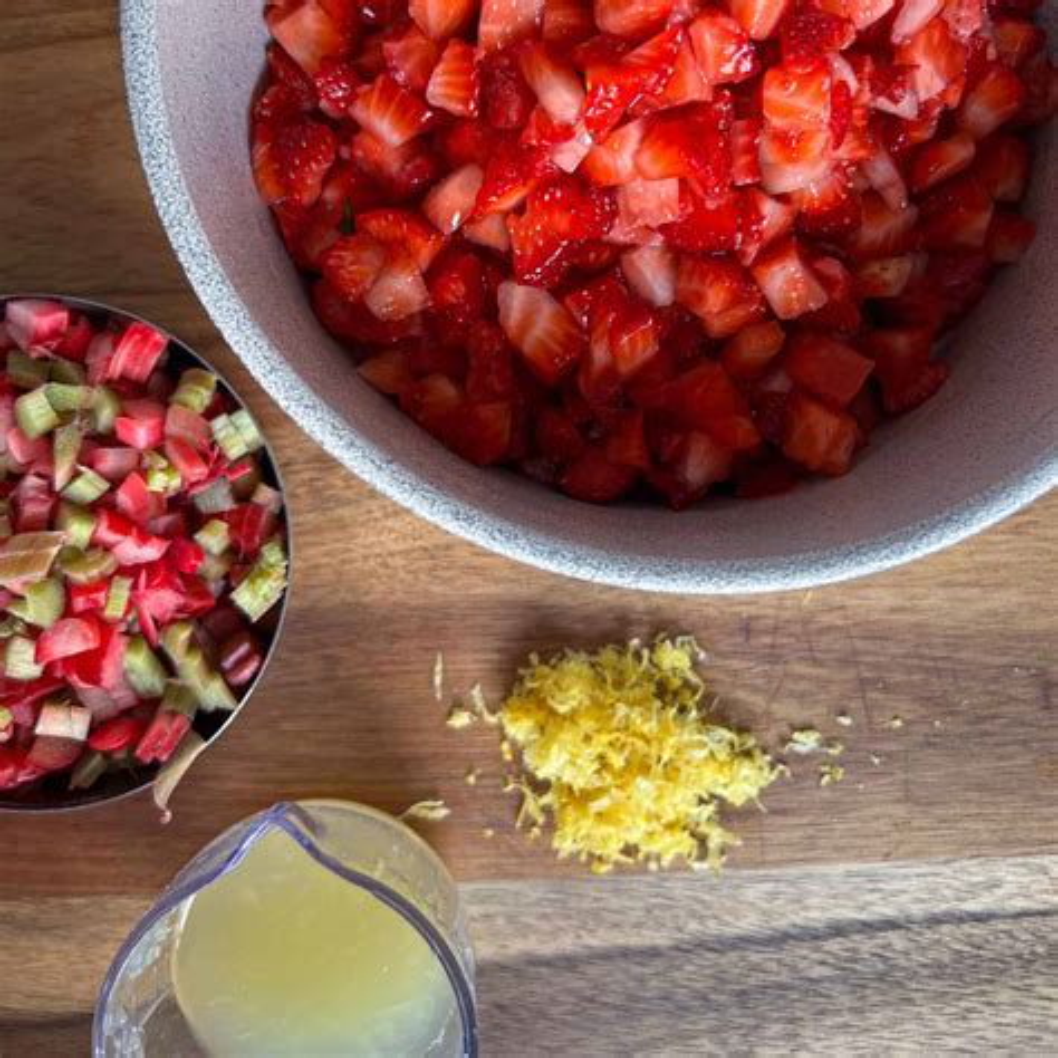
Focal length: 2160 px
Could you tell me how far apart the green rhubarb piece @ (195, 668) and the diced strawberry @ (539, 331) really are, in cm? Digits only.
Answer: 9.9
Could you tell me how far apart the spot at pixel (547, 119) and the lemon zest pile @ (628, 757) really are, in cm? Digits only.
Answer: 13.4
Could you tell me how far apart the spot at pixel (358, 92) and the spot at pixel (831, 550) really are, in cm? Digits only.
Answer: 11.9
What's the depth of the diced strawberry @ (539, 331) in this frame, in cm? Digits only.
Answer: 39.4
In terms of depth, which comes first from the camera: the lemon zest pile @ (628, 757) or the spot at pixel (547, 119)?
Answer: spot at pixel (547, 119)
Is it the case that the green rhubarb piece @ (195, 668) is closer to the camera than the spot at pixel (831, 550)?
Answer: Nope
